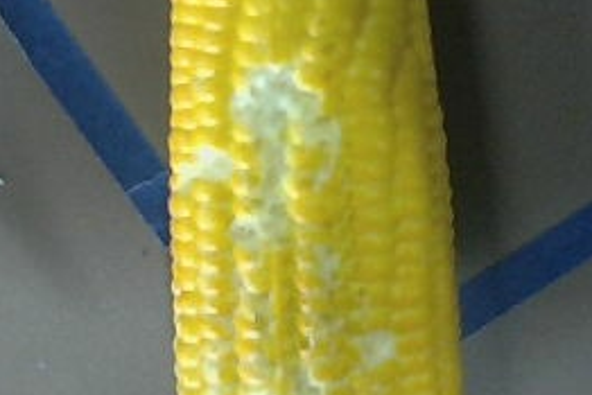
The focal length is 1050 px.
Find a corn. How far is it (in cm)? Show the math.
Location: (317, 323)
Edges: (170, 147), (441, 135)
Apparent size = sqrt((441 - 170)**2 + (147 - 135)**2) = 271 px
Physical size ~ 4.5 cm
Distance = focal length * physical size / apparent size = 1050 * 4.5 / 271 = 17.4 cm
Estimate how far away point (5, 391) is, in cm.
21.8
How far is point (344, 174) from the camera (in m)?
0.17
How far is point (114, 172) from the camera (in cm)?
21.0
